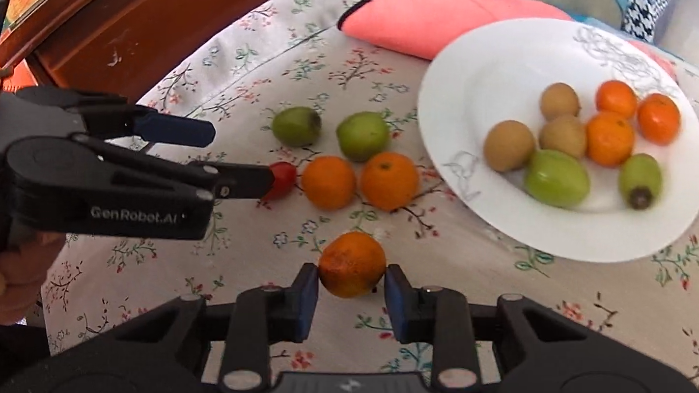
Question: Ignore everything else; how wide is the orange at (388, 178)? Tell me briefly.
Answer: For the orange at (388, 178), the width is 3.1 centimetres.

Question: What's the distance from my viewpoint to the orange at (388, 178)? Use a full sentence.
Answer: The orange at (388, 178) lies at roughly 19.2 centimetres from the camera.

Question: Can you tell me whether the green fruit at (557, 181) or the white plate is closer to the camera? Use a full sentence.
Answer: Looking at the green fruit at (557, 181) and the white plate, what sits nearer the lens is the green fruit.

